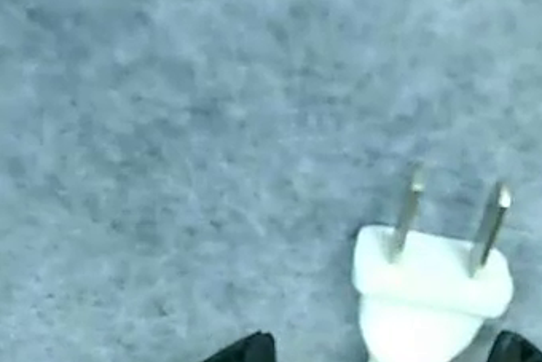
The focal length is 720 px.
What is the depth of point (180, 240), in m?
0.119
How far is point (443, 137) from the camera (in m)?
0.105
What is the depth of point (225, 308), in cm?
12.6
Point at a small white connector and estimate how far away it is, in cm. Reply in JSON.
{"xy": [431, 289], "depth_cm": 11.4}
